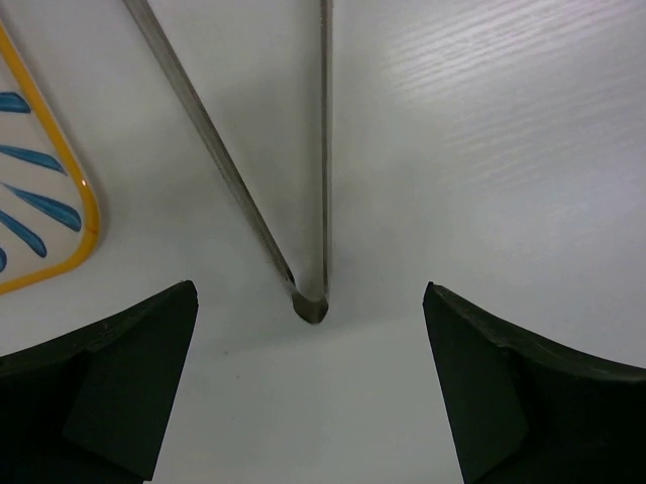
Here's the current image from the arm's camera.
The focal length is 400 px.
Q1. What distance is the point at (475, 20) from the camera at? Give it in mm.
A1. ~183 millimetres

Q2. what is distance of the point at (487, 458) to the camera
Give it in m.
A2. ~0.092 metres

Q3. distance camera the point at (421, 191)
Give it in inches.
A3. ~8.5 inches

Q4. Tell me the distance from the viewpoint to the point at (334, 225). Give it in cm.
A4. ~22.6 centimetres

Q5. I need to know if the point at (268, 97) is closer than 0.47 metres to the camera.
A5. yes

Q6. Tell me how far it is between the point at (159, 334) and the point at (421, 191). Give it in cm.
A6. ~15.1 centimetres

